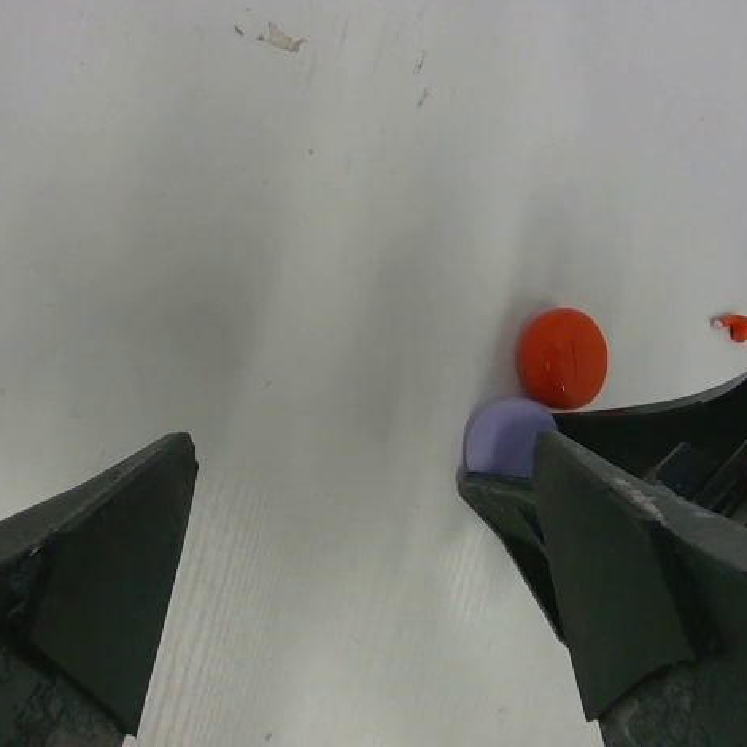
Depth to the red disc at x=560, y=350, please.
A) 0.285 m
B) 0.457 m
A
